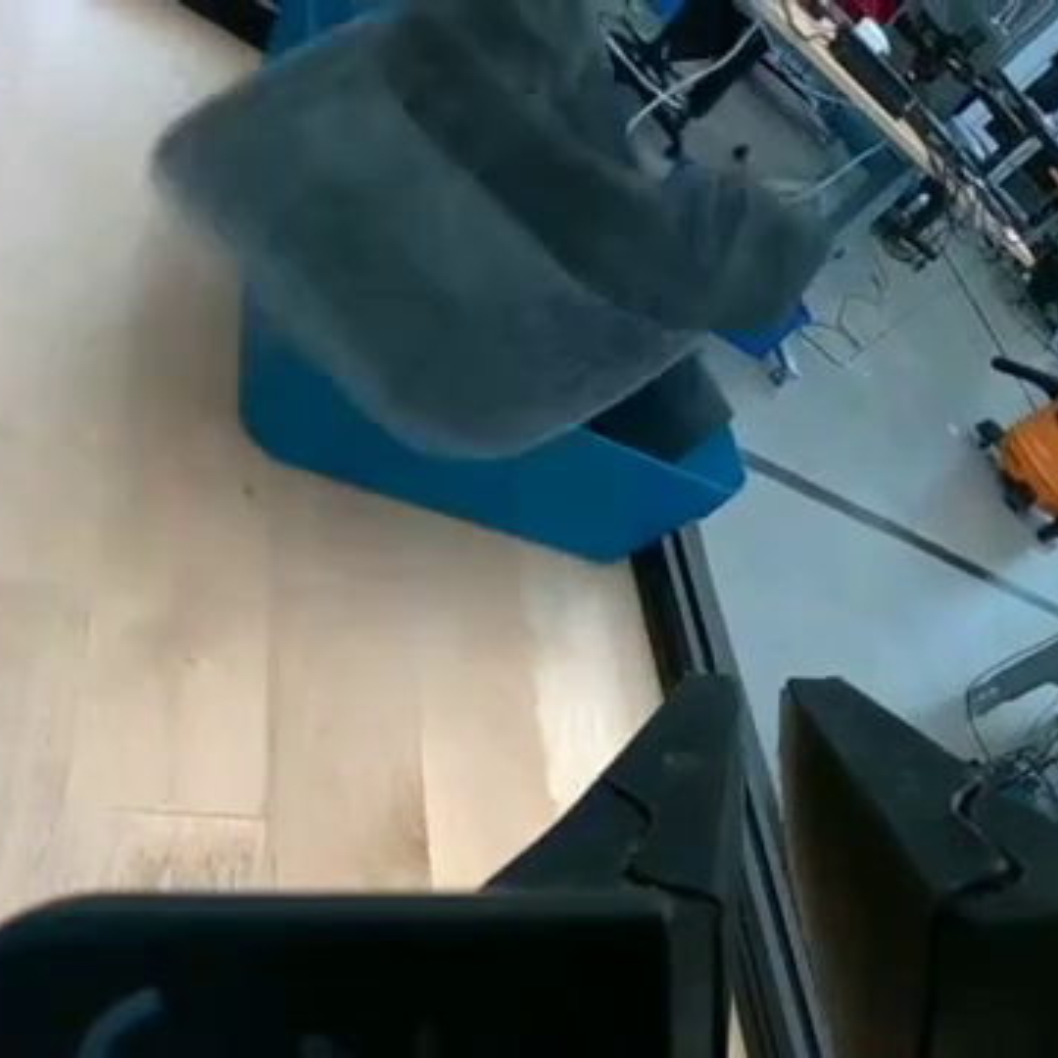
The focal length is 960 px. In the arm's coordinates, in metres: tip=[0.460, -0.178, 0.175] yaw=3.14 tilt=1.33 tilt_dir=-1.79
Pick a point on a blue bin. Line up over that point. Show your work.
Blue bin: pixel (486, 471)
Going straight down, the gripper lands: below the image
Offset right in the image ≈ 0.016 m
Offset up in the image ≈ 0.200 m
Image right, in the arm's axes = (cos(yaw), sin(yaw)) = (cos(3.14), sin(3.14)) = (-1.000, 0.002)
Image up, in the arm's axes = (-sin(yaw), cos(yaw)) = (-0.002, -1.000)
Move = offset right × image right + offset up × image up = 0.016 × (-1.000, 0.002) + 0.200 × (-0.002, -1.000) = (-0.016, -0.200) m
Target = tip + move = (0.460, -0.178) + (-0.016, -0.200) = (0.444, -0.378) m
Distance to move = √((-0.016)² + (-0.200)²) = 0.201 m
Lined up to begin with (within 0.02 m)? 0.201 ≥ 0.02, so no
